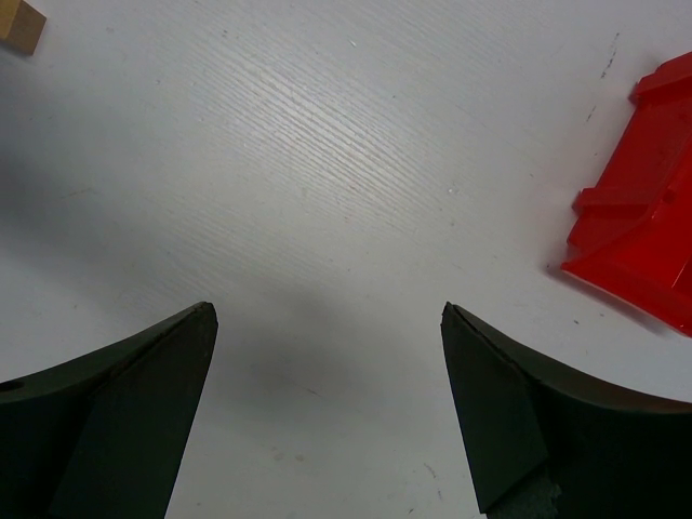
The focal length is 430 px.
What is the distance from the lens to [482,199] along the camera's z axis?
1.001 feet

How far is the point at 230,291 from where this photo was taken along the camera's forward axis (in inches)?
11.57

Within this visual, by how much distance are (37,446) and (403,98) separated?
0.281 meters

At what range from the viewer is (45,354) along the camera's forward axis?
285 millimetres

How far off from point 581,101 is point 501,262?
12.9 cm

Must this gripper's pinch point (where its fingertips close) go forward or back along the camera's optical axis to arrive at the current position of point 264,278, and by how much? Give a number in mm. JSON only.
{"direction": "forward", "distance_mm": 146}

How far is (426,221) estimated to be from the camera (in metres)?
0.303

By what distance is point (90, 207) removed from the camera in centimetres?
27.6

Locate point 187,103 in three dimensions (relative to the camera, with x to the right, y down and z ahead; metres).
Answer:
(-0.104, -0.106, 0.275)

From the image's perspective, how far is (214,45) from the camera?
0.892 feet

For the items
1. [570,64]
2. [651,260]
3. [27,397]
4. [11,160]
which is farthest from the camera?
[651,260]

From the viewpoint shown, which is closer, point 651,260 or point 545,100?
point 545,100

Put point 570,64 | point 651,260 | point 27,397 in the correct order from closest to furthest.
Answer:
1. point 27,397
2. point 570,64
3. point 651,260

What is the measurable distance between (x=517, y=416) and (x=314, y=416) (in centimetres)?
24.7

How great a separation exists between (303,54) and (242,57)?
0.040 meters

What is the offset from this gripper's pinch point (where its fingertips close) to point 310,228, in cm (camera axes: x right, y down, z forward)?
(-1.8, -4.2, 14.5)

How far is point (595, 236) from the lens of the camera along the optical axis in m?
0.286

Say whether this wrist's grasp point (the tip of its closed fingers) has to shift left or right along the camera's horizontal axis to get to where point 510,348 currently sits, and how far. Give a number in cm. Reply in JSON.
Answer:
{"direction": "right", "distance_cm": 4.6}

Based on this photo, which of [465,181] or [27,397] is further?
[465,181]

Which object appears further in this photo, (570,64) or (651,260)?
(651,260)

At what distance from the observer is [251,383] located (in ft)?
0.996

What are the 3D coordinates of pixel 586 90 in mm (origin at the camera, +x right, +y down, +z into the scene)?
(174, -127, 303)

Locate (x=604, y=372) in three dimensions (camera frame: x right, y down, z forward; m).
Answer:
(0.206, 0.085, 0.334)

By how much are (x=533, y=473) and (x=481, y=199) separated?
9.87 inches

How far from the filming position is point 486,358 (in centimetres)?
10.5

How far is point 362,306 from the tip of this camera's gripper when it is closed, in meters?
0.158

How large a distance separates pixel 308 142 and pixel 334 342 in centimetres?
14.1
